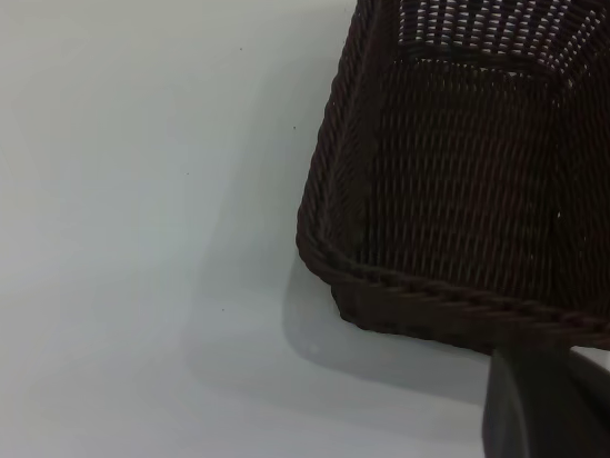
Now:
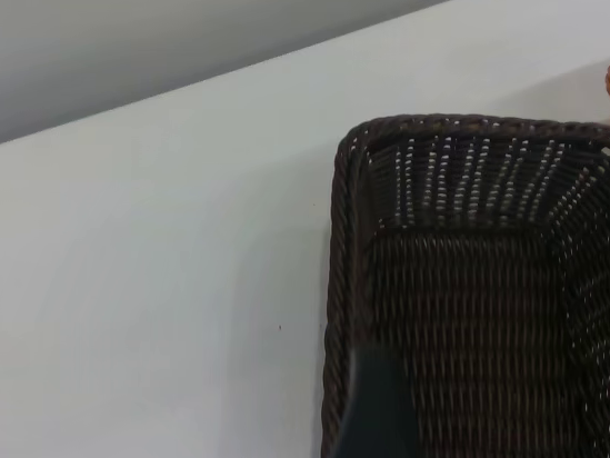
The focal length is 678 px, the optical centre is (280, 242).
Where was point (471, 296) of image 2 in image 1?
[469, 119]
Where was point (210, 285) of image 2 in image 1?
[232, 74]
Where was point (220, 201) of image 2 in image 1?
[255, 14]
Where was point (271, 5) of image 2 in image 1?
out of view
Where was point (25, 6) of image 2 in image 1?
out of view
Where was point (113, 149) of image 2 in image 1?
out of view
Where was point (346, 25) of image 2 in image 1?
out of view
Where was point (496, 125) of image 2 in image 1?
out of view
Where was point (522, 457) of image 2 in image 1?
on the gripper
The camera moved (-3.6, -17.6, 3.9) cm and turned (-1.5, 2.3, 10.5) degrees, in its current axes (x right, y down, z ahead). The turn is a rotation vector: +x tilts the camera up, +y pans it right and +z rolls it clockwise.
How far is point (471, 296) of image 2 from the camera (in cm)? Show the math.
Same point in image 1: (469, 119)
Lens distortion: small
With the camera's turn undone = (469, 119) rotated by (1.5, -2.3, -10.5) degrees = (414, 72)
Disparity in y = 72 - 296 = -224 px
Pixels from centre = 72 - 242 = -170 px
Depth = (focal length × move down - pixels from centre × move ahead) / disparity = (678 × (-17.6) - (-170) × 3.9) / (-224) = (-11932.8 - (-663)) / (-224) = -11269.8 / (-224) = 50.3 cm
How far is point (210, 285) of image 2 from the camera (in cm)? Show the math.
Same point in image 1: (232, 74)
Lens distortion: small
With the camera's turn undone = (232, 74) rotated by (1.5, -2.3, -10.5) degrees = (172, 69)
Disparity in y = 69 - 285 = -216 px
Pixels from centre = 69 - 242 = -173 px
Depth = (focal length × move down - pixels from centre × move ahead) / disparity = (678 × (-17.6) - (-173) × 3.9) / (-216) = (-11932.8 - (-674.7)) / (-216) = -11258.1 / (-216) = 52.1 cm
